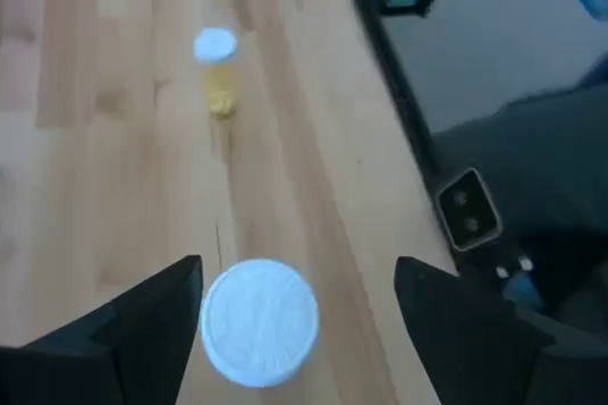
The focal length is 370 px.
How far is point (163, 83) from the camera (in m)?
0.286
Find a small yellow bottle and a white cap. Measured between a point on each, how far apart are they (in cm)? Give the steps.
Small yellow bottle: at (214, 44), depth: about 22.4 cm
White cap: at (260, 319), depth: about 13.0 cm
Offset in the image plane: about 14.2 cm
Depth offset = 22.4 - 13.0 = 9.4 cm
Total distance = sqrt(offset in the image plane^2 + depth offset^2) = sqrt(14.2^2 + 9.4^2) = 17.0 cm
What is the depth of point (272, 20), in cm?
31.9
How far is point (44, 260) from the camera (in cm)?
22.6
